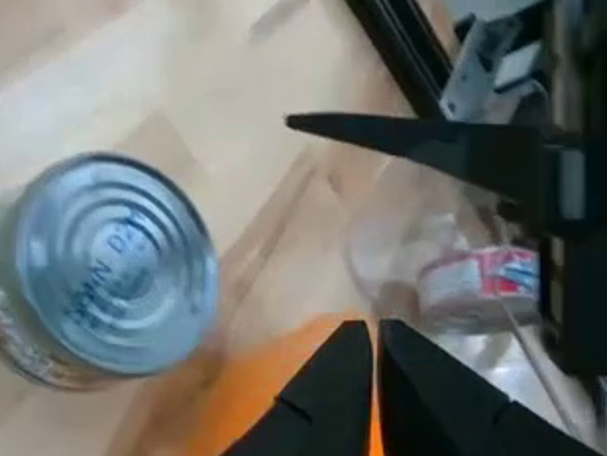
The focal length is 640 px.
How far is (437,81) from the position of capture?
0.535 m

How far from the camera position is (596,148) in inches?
6.42

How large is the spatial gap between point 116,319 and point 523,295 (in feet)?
0.827

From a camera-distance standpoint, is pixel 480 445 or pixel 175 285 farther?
pixel 175 285

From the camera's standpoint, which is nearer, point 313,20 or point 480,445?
point 480,445

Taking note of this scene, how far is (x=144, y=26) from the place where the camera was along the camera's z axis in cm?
31.6

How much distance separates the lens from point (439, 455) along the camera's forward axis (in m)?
0.071

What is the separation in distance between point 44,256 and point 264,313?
13.8 centimetres

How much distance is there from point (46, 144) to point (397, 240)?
0.254 metres

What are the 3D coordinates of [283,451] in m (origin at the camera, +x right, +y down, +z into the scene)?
(-0.002, 0.022, 0.063)

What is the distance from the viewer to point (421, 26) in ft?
1.743

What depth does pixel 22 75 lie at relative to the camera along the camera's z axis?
0.258m

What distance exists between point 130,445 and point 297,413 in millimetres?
202

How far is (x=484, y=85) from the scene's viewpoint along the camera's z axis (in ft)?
1.897

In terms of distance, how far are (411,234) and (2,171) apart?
290 millimetres

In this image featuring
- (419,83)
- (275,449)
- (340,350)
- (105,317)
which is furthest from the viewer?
(419,83)

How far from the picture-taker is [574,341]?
0.161 metres

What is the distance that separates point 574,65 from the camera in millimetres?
166

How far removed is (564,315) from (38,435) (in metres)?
0.179

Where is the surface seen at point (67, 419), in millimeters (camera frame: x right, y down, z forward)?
(-86, 70, 234)

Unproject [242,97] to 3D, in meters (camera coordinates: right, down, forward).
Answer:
(-0.034, -0.073, 0.359)

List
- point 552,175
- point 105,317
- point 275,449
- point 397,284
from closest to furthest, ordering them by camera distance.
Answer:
1. point 275,449
2. point 552,175
3. point 105,317
4. point 397,284

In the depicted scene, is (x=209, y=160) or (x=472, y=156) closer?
(x=472, y=156)
